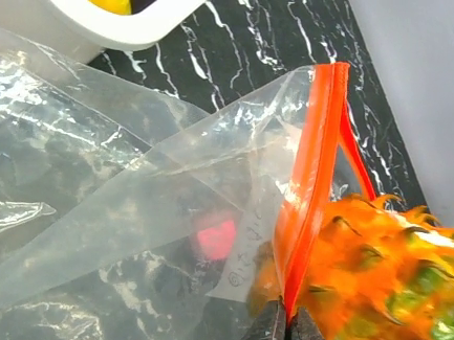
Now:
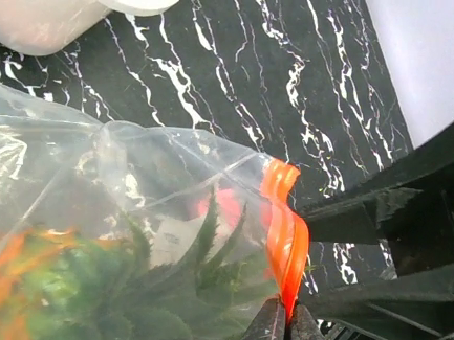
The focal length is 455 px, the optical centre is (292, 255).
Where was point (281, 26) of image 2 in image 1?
[275, 53]
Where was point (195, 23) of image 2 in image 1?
[190, 54]
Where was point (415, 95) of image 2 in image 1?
[411, 113]
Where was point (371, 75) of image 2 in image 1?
[366, 96]
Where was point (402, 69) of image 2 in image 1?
[397, 88]
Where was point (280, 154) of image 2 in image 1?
hidden
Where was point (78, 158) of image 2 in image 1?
[78, 185]
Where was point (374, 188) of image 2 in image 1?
moved
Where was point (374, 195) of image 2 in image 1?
moved
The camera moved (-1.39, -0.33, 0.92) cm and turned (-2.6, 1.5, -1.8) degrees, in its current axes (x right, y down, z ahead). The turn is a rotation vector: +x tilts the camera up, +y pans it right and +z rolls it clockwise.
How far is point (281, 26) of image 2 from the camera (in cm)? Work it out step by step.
Same point in image 1: (275, 53)
Lens distortion: small
With the camera's turn undone = (275, 53) rotated by (2.6, -1.5, 1.8) degrees = (269, 27)
Shift in x = 269 − 281 = -12 px
Pixels from centre = 269 − 292 = -23 px
Depth = (focal length × move right − pixels from centre × move ahead) / shift = (455 × (-1.39) − (-23) × 0.92) / (-12) = (-632.45 − (-21.16)) / (-12) = -611.29 / (-12) = 50.9 cm
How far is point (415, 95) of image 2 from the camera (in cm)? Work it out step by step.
Same point in image 1: (411, 113)
Lens distortion: small
With the camera's turn undone = (411, 113) rotated by (2.6, -1.5, 1.8) degrees = (405, 95)
Shift in x = 405 − 415 = -10 px
Pixels from centre = 405 − 292 = 113 px
Depth = (focal length × move right − pixels from centre × move ahead) / shift = (455 × (-1.39) − 113 × 0.92) / (-10) = (-632.45 − 103.96) / (-10) = -736.41 / (-10) = 73.6 cm
